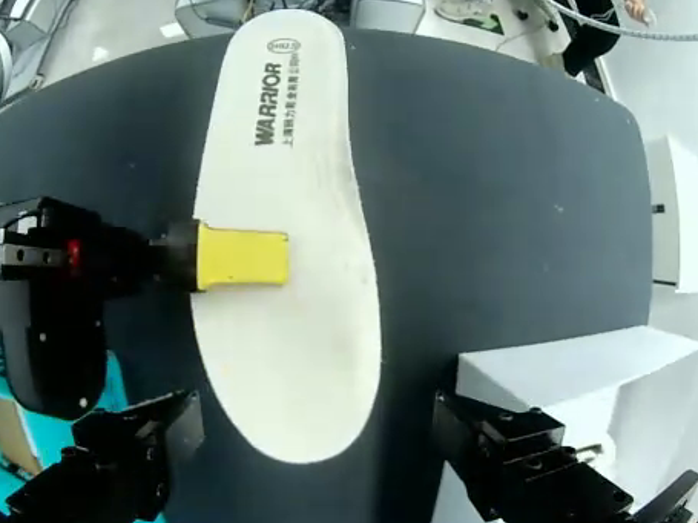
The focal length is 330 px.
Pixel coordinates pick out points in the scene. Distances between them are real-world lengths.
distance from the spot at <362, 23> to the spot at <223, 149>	1059 millimetres.
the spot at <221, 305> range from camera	133 millimetres.
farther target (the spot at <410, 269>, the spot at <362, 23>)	The spot at <362, 23>.
